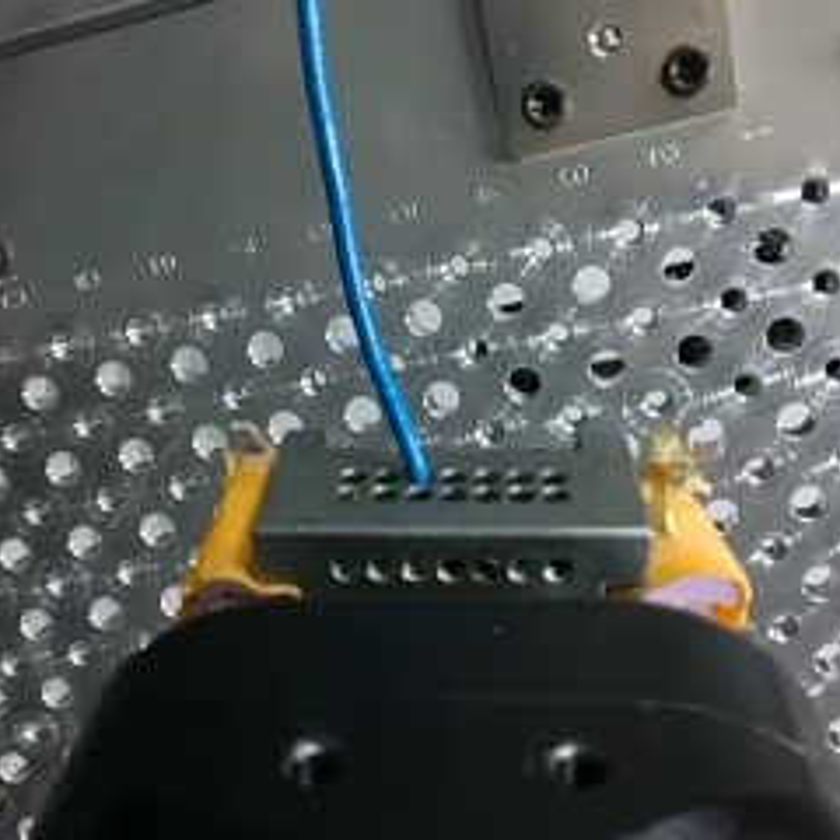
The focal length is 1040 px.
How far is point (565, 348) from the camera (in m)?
0.246
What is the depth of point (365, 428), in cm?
25.7
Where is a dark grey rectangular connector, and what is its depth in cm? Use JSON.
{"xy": [526, 523], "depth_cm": 11.3}
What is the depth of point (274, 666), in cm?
8.1
